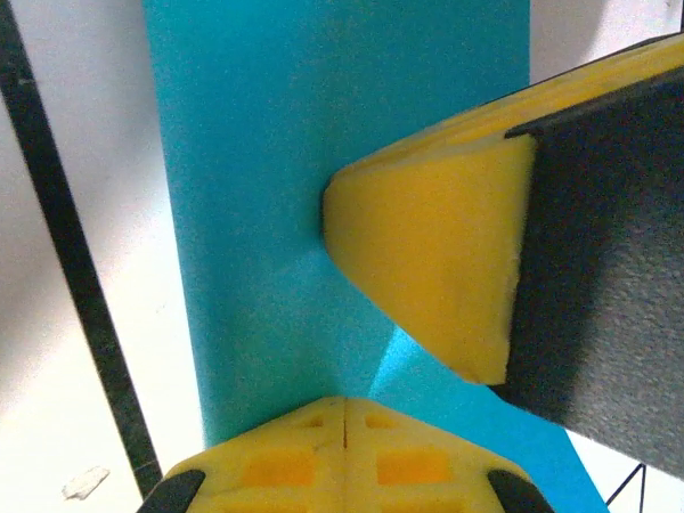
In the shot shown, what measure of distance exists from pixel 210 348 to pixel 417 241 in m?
0.037

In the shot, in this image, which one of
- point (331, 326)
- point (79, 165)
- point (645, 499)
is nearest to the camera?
point (79, 165)

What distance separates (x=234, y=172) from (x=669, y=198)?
53mm

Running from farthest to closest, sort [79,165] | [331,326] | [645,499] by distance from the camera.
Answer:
[645,499], [331,326], [79,165]

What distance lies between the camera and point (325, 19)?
72mm

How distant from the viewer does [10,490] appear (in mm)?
61

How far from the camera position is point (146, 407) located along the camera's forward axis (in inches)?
2.77

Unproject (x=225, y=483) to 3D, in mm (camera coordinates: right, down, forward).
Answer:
(-16, 31, 61)

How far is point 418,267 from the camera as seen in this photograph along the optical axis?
6.3cm

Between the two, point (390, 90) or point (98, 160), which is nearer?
point (98, 160)

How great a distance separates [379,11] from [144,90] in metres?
0.043

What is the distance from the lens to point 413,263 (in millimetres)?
64

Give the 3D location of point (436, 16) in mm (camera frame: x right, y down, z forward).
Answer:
(19, -48, 89)

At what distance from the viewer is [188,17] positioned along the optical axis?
0.060 metres

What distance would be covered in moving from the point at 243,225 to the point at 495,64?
7.2 cm

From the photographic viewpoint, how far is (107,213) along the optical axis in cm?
6.2

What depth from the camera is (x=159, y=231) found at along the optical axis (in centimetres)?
6.7

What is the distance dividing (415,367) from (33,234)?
7.9 cm

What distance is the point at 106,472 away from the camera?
6.8 cm

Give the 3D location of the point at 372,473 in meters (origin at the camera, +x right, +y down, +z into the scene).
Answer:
(0.004, 0.031, 0.064)

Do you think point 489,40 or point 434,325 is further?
point 489,40

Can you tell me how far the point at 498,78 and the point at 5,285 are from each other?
0.103 metres

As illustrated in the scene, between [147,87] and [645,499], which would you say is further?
[645,499]
